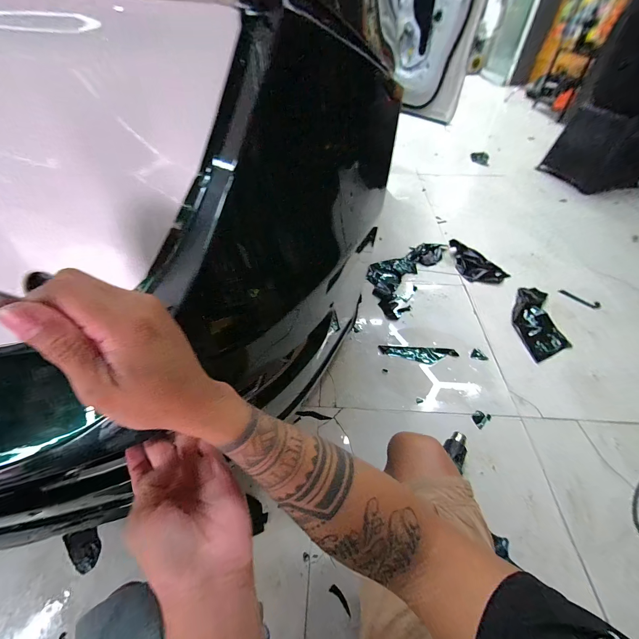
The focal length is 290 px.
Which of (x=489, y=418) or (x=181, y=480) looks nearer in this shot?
(x=181, y=480)

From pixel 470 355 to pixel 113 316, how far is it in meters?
1.116

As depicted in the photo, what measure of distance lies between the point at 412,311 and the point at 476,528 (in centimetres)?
86.4

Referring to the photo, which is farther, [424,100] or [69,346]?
[424,100]

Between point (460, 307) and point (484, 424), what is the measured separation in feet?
1.747

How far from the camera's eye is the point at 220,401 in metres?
0.204

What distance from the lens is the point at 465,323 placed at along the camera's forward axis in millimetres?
1168

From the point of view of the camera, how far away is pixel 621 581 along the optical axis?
646 millimetres

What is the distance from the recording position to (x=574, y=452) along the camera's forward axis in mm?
818

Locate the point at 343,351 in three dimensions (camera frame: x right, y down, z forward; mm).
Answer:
(86, 117, 1044)

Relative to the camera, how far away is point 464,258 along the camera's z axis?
1415mm

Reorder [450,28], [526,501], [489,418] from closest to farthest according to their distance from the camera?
[526,501] → [489,418] → [450,28]

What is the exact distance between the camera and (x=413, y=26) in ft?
5.577

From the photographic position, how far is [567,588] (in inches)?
24.96

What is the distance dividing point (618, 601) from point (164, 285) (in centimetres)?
108.5

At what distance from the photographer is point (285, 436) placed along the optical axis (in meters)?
0.221

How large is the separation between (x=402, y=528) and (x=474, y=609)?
6.1cm

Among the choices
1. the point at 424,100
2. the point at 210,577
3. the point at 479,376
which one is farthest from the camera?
the point at 424,100

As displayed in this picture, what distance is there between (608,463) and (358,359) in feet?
2.440

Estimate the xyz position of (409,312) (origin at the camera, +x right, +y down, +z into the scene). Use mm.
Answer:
(373, -29, 1194)

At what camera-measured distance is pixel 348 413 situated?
0.886 metres

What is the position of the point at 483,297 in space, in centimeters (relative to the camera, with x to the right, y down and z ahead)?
(71.3, -9.8, 124.8)

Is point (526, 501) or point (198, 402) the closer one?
point (198, 402)
